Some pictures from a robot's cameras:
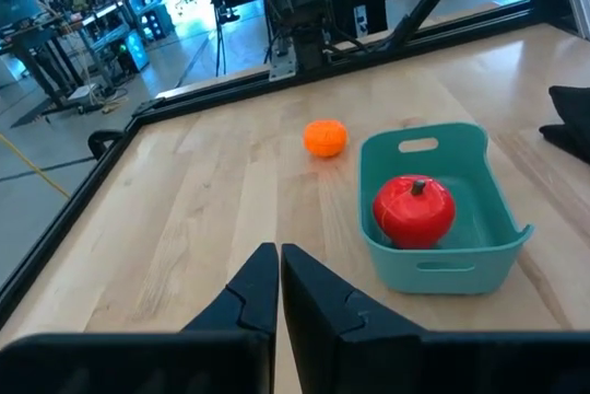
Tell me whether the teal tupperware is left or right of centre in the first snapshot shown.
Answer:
Right
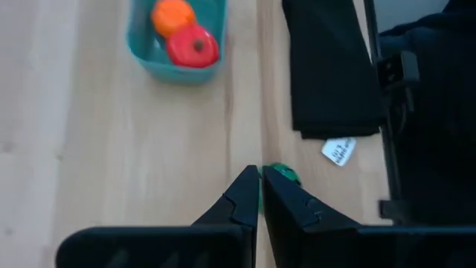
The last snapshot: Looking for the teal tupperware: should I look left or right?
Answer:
Left
